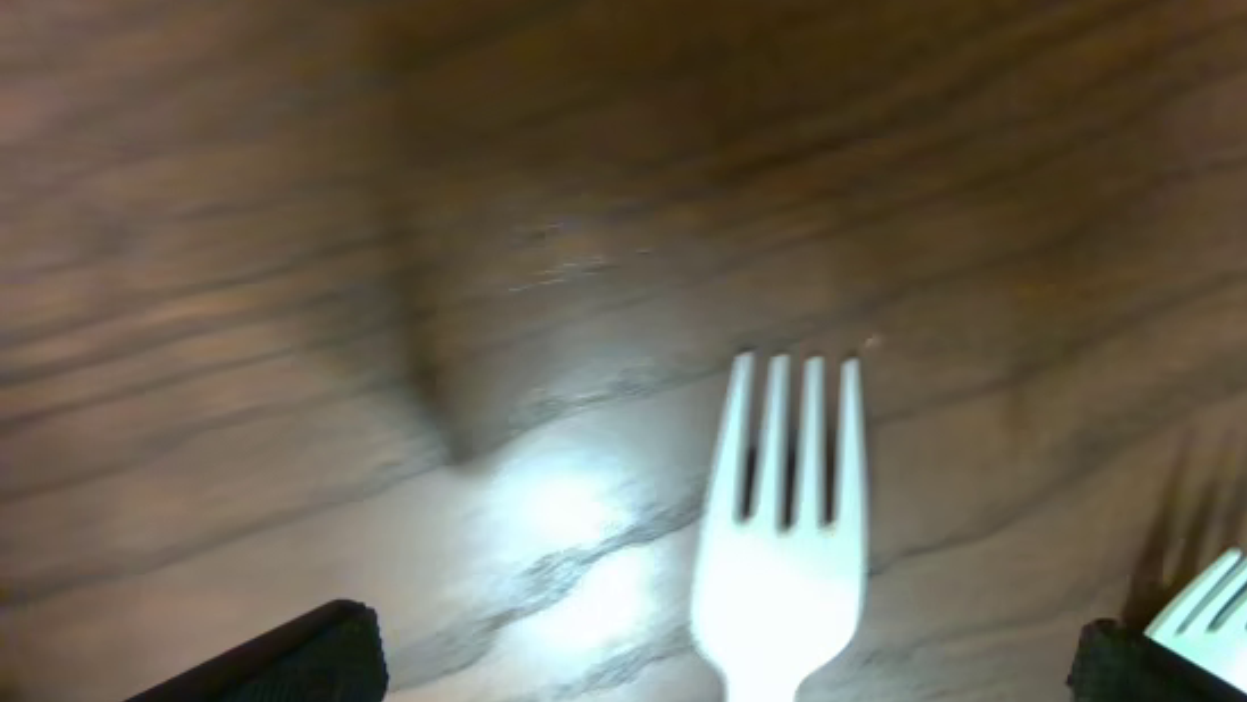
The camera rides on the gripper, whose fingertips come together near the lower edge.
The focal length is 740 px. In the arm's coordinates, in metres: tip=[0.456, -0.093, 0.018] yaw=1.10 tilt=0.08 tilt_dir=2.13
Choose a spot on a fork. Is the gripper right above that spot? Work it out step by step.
Fork: at (780, 564)
Spot straight below the gripper: (713, 552)
Error right in the picture ≈ 0.010 m
Error up in the picture ≈ -0.003 m
Picture right, in the arm's axes = (cos(yaw), sin(yaw)) = (cos(1.10), sin(1.10)) = (0.454, 0.891)
Picture up, in the arm's axes = (-sin(yaw), cos(yaw)) = (-0.891, 0.454)
Move = error right · picture right + error up · picture up = 0.010 · (0.454, 0.891) + (-0.003) · (-0.891, 0.454) = (0.007, 0.008) m
New position = tip + move = (0.456, -0.093) + (0.007, 0.008) = (0.463, -0.085) m
Length of the move = √(0.007² + 0.008²) = 0.011 m
Lined up (within 0.02 m)? 0.011 < 0.02, so yes
